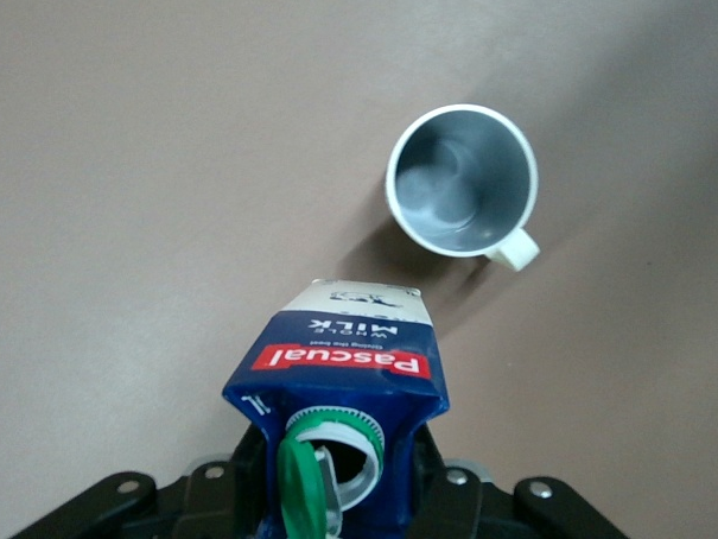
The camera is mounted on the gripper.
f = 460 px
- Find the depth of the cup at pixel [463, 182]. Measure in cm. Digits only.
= 34.3
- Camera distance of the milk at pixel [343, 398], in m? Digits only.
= 0.134
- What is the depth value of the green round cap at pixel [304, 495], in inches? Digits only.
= 4.6
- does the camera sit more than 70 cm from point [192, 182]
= no
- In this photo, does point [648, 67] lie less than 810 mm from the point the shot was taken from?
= yes
